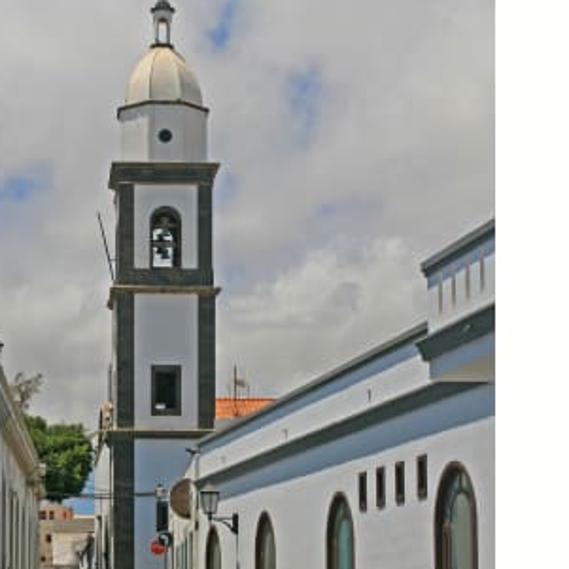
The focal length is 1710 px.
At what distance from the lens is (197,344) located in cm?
3573

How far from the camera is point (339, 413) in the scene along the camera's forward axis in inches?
692

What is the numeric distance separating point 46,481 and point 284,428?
27.3m

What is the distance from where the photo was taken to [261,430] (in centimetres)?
2119

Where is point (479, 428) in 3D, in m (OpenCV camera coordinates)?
(1.53, 1.13, 13.58)

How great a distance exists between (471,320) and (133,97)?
3.32 meters

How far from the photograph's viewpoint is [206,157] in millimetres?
11518

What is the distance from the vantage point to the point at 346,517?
56.6ft

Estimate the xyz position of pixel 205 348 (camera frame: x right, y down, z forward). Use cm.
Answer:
(-166, 134, 3583)

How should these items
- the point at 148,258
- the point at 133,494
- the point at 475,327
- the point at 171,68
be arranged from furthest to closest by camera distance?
the point at 133,494
the point at 148,258
the point at 475,327
the point at 171,68

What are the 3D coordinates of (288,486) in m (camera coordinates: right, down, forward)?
(0.05, 2.30, 19.47)

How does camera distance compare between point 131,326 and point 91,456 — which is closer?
point 131,326

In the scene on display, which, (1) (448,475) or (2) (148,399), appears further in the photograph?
(2) (148,399)

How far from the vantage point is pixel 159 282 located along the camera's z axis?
1307 inches

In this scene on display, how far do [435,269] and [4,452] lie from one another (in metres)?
13.6

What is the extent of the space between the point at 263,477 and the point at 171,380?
16.2 metres

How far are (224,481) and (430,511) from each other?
887 centimetres

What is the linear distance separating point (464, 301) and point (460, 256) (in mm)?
389

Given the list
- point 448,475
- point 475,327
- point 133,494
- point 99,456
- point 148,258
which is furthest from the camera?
point 99,456

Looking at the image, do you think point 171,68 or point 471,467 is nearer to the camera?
point 171,68

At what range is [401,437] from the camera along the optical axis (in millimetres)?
15597

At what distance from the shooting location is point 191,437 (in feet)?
119

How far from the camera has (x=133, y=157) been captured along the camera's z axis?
14.1 m
